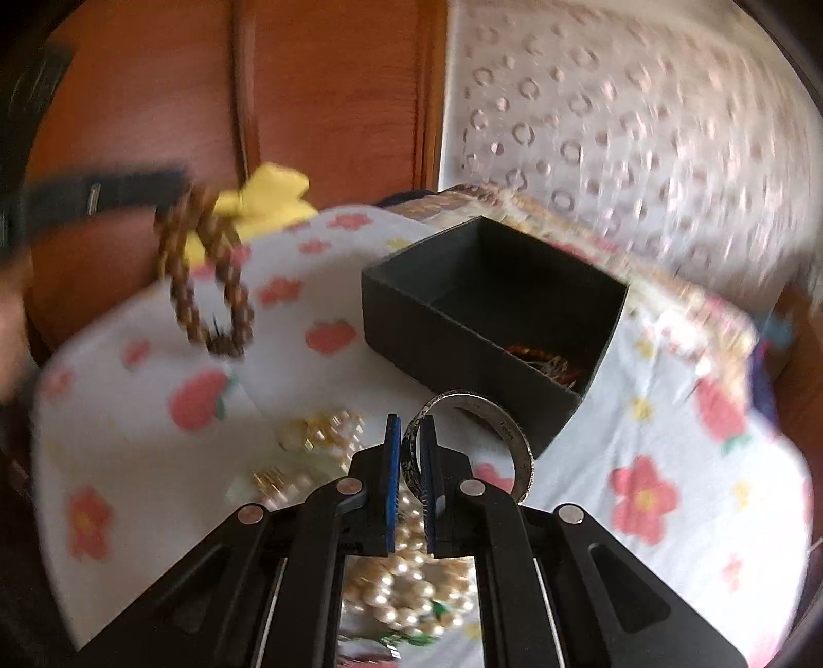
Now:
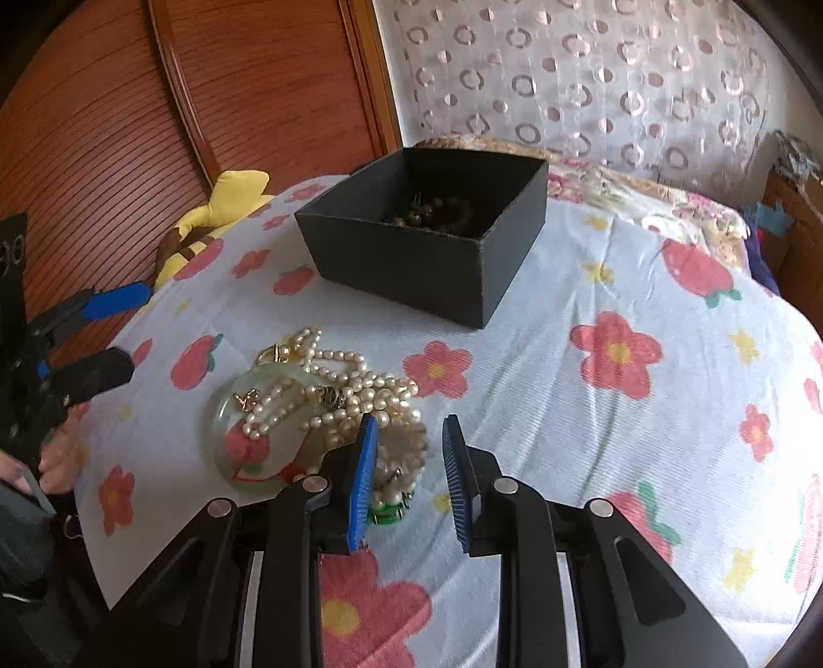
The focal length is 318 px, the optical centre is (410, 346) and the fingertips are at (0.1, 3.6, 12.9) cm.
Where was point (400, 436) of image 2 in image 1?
[442, 571]
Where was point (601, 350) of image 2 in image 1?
[633, 496]
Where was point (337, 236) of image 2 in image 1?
[409, 319]
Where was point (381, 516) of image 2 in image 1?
[417, 641]
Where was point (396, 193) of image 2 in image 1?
[462, 268]
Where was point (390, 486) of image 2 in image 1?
[430, 620]
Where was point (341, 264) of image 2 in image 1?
[400, 345]
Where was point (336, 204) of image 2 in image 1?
[401, 268]
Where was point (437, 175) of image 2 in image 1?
[510, 263]
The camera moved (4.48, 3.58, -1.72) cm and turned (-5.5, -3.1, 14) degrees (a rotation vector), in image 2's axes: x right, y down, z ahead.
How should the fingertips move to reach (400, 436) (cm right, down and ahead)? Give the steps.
In image 1: (442, 571)
Lens distortion: too large to triangulate
Depth ≈ 12.4 cm
Right of the camera = (x - centre x) × depth / focal length = (400 - 410) × 12.4 / 318 = -0.4 cm
Down from the camera = (y - centre y) × depth / focal length = (436 - 346) × 12.4 / 318 = 3.5 cm
Offset = (right, down, depth) - fingertips = (-0.4, 3.5, 12.4) - (0.1, 3.6, 12.9) = (-0.5, -0.1, -0.5) cm
If I closed now, would that point be between the fingertips? yes
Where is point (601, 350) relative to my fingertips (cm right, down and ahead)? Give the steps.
In image 1: (633, 496)
Lens distortion: too large to triangulate
Depth ≈ 14.5 cm
Right of the camera ≈ 10.1 cm
Down from the camera ≈ 0.2 cm
Offset = (right, down, depth) - fingertips = (10.1, 0.2, 14.5) - (0.1, 3.6, 12.9) = (10.0, -3.4, 1.6) cm
If I closed now, would that point be between the fingertips? no
